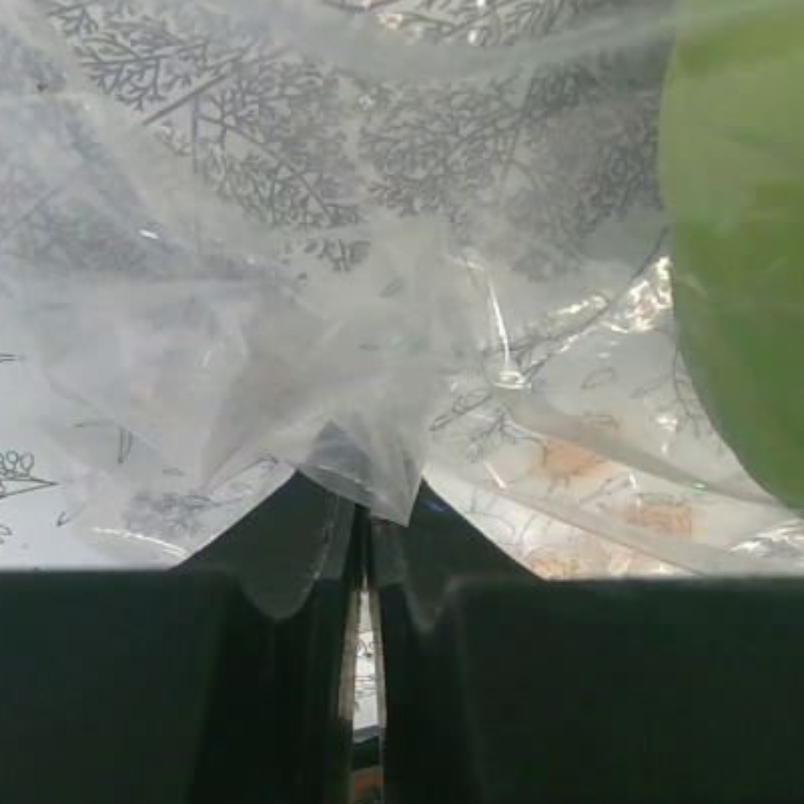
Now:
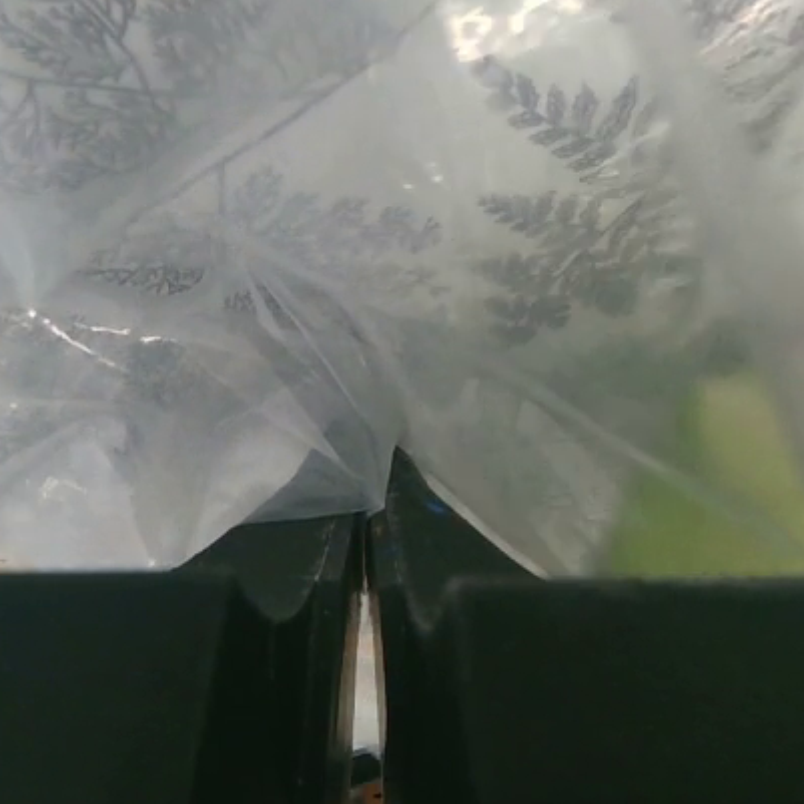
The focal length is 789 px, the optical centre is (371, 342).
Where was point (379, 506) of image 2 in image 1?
on the gripper
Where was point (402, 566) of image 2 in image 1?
on the gripper
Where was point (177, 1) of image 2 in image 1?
out of view
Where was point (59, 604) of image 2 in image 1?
on the gripper
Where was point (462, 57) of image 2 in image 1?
out of view
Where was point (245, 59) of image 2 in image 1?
out of view
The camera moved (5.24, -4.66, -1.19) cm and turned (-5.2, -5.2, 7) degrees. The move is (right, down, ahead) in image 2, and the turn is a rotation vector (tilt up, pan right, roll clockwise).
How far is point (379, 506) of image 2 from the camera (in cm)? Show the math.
Same point in image 1: it moves with the camera, so can't triangulate
Depth ~ 9.9 cm
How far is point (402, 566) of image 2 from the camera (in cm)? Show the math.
Same point in image 1: it moves with the camera, so can't triangulate
Depth ~ 7.8 cm
